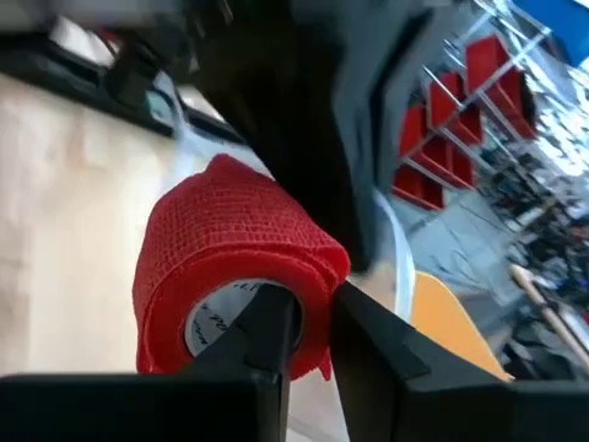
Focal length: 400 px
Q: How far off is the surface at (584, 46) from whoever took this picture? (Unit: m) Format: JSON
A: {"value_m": 2.56}
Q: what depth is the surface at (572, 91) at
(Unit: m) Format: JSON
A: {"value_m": 3.40}
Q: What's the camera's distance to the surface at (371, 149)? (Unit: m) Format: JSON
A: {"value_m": 0.12}
